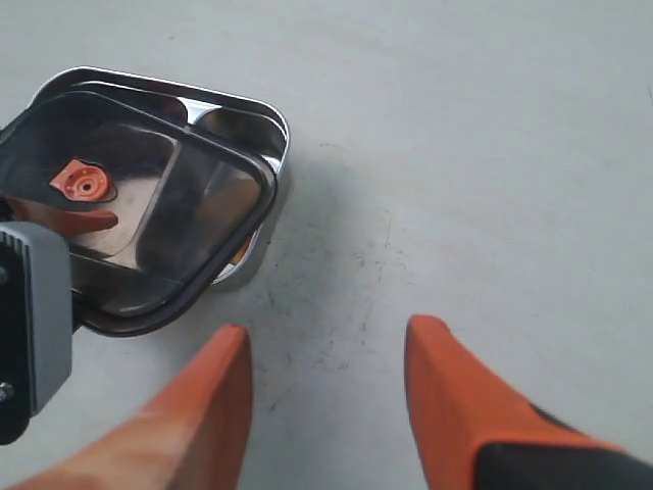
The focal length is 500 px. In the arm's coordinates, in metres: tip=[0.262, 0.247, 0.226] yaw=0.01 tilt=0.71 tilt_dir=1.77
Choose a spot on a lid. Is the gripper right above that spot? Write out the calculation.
Lid: at (174, 226)
Going straight down, the gripper lands at: (372, 389)
Gap right in the picture ≈ -0.125 m
Gap up in the picture ≈ 0.098 m
Picture right, in the arm's axes = (cos(yaw), sin(yaw)) = (cos(0.01), sin(0.01)) = (1.000, 0.010)
Picture up, in the arm's axes = (-sin(yaw), cos(yaw)) = (-0.010, 1.000)
Move = gap right · picture right + gap up · picture up = -0.125 · (1.000, 0.010) + 0.098 · (-0.010, 1.000) = (-0.126, 0.097) m
New position = tip + move = (0.262, 0.247) + (-0.126, 0.097) = (0.136, 0.344) m
Distance to move = √((-0.126)² + 0.097²) = 0.159 m
Lined up (within 0.02 m)? 0.159 ≥ 0.02, so no
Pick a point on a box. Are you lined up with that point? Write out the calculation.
Box: at (240, 107)
Going straight down, the gripper lands at: (372, 389)
Gap right in the picture ≈ -0.094 m
Gap up in the picture ≈ 0.197 m
Picture right, in the arm's axes = (cos(yaw), sin(yaw)) = (cos(0.01), sin(0.01)) = (1.000, 0.010)
Picture up, in the arm's axes = (-sin(yaw), cos(yaw)) = (-0.010, 1.000)
Move = gap right · picture right + gap up · picture up = -0.094 · (1.000, 0.010) + 0.197 · (-0.010, 1.000) = (-0.096, 0.196) m
New position = tip + move = (0.262, 0.247) + (-0.096, 0.196) = (0.166, 0.443) m
Distance to move = √((-0.096)² + 0.196²) = 0.218 m
Lined up (within 0.02 m)? 0.218 ≥ 0.02, so no
